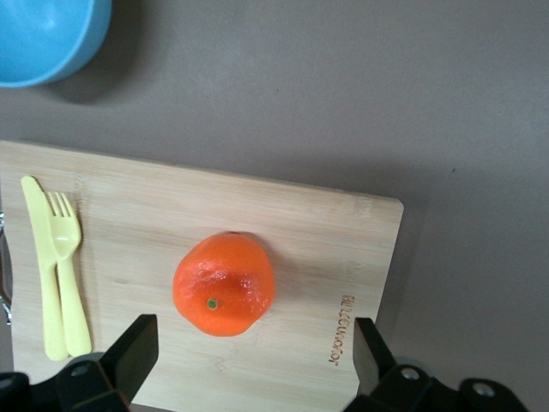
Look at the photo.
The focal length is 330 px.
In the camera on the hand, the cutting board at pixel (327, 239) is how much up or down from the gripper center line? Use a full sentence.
Measured in the wrist cam image, the cutting board's vertical distance from the end effector's aim line is 1.1 inches up.

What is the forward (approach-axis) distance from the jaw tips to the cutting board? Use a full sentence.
Along the gripper's pointing direction, the cutting board lies ahead of the fingertips by 4.2 inches.

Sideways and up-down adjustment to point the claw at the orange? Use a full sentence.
The horizontal and vertical correction to target the orange is 1.0 inches left and 0.3 inches up.

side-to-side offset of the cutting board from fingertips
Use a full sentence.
Laterally, the cutting board lies away from the gripper tips by 2.0 inches right.

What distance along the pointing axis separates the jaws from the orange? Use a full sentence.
The along-axis distance from the fingertips to the orange works out to 2.6 inches.

